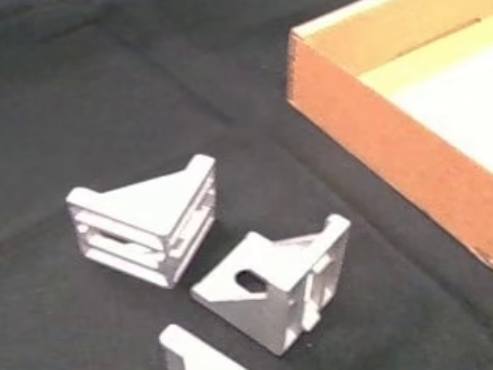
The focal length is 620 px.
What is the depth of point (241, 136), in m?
0.29
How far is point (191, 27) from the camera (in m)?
0.36
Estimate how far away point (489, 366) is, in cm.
20.2
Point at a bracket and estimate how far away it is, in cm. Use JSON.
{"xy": [270, 289], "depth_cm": 18.4}
